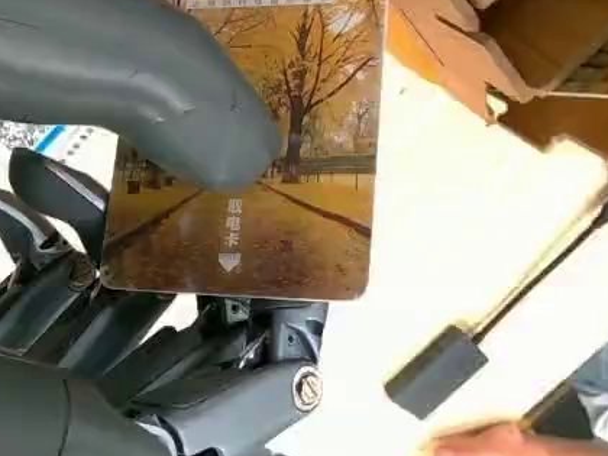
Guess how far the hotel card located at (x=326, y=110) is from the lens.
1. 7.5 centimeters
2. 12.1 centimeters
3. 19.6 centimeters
2
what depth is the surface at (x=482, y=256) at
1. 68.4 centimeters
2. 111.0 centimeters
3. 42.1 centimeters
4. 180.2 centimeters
3
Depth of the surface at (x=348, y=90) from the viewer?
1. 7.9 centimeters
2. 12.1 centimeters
2
